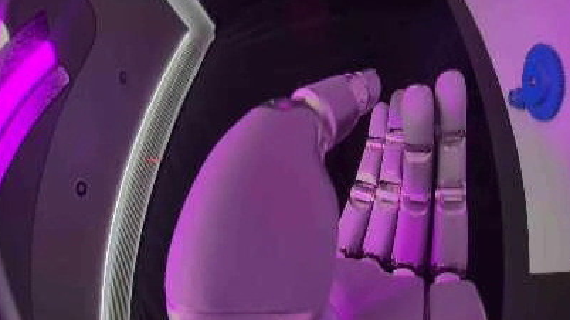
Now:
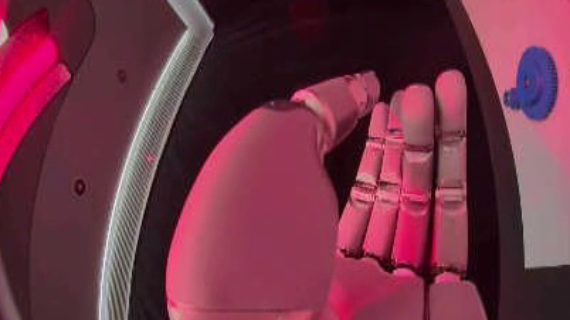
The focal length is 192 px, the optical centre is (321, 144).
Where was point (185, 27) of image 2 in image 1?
[185, 28]
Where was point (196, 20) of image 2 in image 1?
[197, 21]
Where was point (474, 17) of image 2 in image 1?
[476, 15]
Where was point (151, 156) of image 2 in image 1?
[152, 158]
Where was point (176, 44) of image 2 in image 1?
[177, 45]
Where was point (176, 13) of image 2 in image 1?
[176, 13]
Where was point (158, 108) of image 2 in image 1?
[159, 109]
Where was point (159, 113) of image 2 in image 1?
[160, 115]
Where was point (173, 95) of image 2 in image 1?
[174, 96]
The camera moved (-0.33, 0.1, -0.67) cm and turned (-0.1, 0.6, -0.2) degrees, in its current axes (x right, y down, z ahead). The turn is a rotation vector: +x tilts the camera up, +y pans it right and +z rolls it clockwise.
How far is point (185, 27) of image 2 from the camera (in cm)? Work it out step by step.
Match in image 1: (185, 28)
Lens distortion: too large to triangulate
Depth ≈ 131.3 cm
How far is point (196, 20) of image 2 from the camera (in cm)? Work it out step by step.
Match in image 1: (197, 21)
Lens distortion: too large to triangulate
Depth ≈ 139.1 cm
